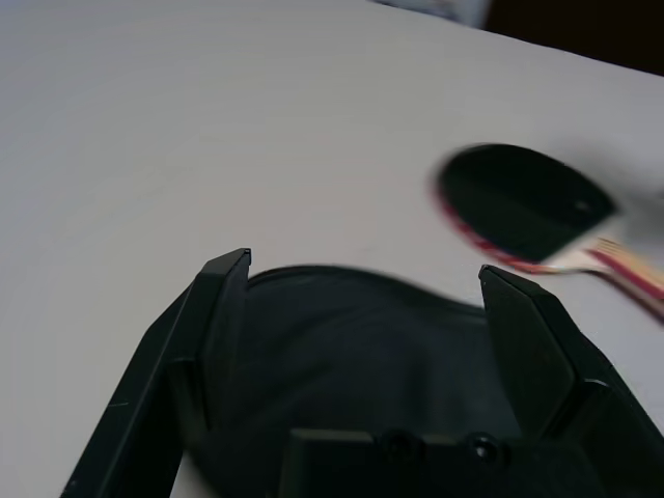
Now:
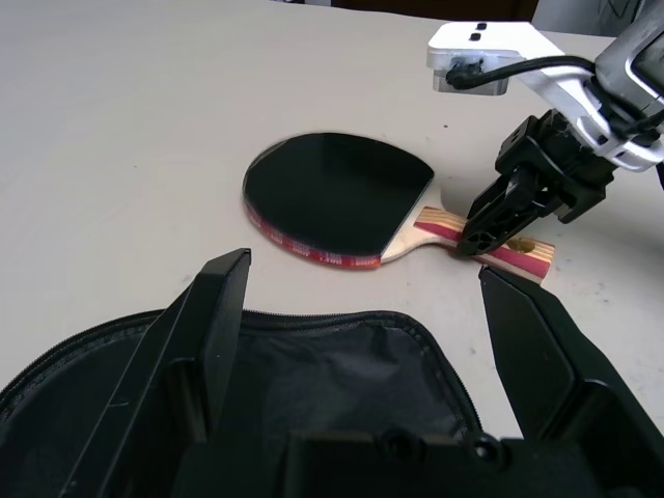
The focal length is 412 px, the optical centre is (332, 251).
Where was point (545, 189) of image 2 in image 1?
out of view
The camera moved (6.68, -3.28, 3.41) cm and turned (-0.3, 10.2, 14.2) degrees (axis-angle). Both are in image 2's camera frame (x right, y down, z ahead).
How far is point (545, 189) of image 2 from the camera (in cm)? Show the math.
Same point in image 1: out of view, so can't triangulate
Depth: about 25.9 cm
